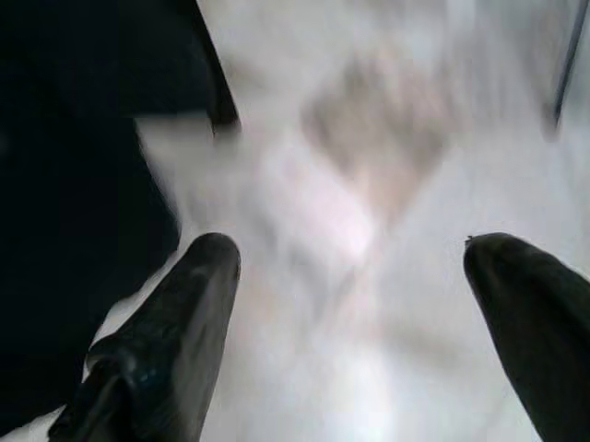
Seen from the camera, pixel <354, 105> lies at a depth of 845 millimeters.
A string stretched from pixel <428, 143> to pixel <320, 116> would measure 244 millimeters.
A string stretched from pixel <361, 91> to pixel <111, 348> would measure 874 millimeters.
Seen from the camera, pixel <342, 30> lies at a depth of 913 millimeters.
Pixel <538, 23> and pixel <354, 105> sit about 501 millimeters from each other.
